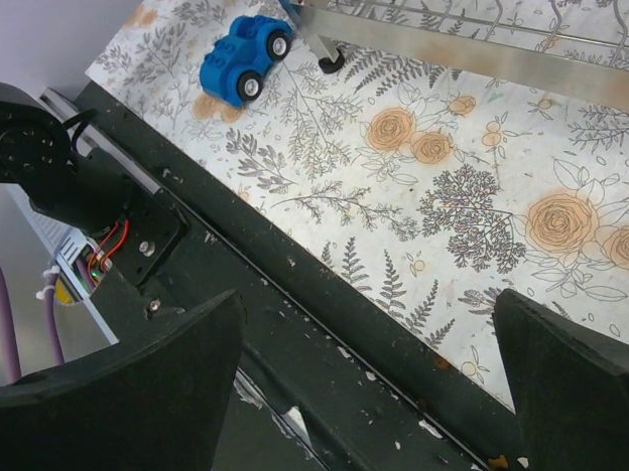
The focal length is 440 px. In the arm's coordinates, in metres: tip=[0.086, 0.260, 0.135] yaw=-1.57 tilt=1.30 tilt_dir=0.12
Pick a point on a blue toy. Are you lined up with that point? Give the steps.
Blue toy: at (252, 47)
Where the gripper would land if lowered straight down: (459, 354)
Error right in the image ≈ -0.160 m
Error up in the image ≈ 0.283 m
Image right, in the arm's axes = (cos(yaw), sin(yaw)) = (cos(-1.57), sin(-1.57)) = (0.001, -1.000)
Image up, in the arm's axes = (-sin(yaw), cos(yaw)) = (1.000, 0.001)
Move = error right × image right + error up × image up = -0.160 × (0.001, -1.000) + 0.283 × (1.000, 0.001) = (0.283, 0.160) m
Goal = tip + move = (0.086, 0.260) + (0.283, 0.160) = (0.369, 0.420) m
Distance to move = √(0.283² + 0.160²) = 0.325 m
Lined up (within 0.02 m)? 0.325 ≥ 0.02, so no
